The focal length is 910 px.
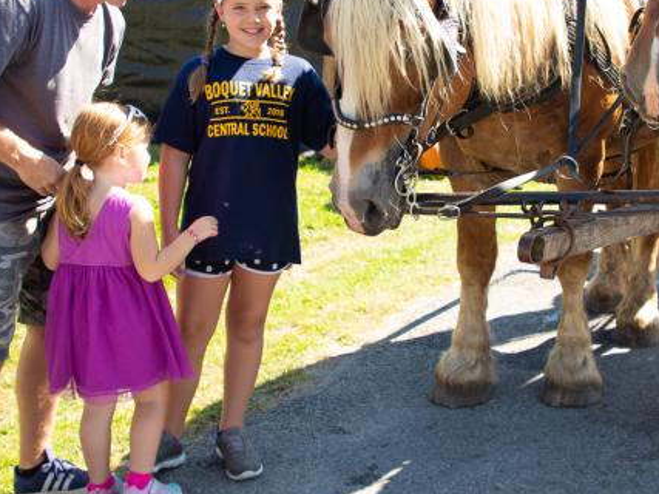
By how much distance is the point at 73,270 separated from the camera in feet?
9.36

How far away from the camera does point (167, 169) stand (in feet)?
10.2

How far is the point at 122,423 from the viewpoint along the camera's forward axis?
12.5ft

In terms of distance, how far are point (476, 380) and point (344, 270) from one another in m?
2.07

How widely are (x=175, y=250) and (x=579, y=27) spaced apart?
4.94 feet

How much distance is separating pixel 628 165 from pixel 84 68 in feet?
6.71

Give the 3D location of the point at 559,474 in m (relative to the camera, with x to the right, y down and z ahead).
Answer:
(0.83, 0.81, 3.28)

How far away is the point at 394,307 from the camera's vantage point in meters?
5.17

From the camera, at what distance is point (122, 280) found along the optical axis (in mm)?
2840

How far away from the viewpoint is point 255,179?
9.94 ft

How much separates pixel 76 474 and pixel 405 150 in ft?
5.26

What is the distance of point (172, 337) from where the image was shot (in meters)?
2.95

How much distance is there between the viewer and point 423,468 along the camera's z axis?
336 cm

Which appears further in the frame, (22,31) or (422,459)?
(422,459)

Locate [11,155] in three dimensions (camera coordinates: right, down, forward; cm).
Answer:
(-87, -26, 259)

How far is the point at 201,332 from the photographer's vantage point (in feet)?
10.5

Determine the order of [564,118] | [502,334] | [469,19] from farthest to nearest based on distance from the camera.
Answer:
[502,334] → [564,118] → [469,19]

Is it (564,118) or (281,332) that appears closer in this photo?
(564,118)

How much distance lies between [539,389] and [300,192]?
154 inches

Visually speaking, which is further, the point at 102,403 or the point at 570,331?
the point at 570,331

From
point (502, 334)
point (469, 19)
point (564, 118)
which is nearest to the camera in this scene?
point (469, 19)

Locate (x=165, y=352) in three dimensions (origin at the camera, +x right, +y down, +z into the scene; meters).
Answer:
(-0.50, 0.32, 2.92)

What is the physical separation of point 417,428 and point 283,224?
111 cm
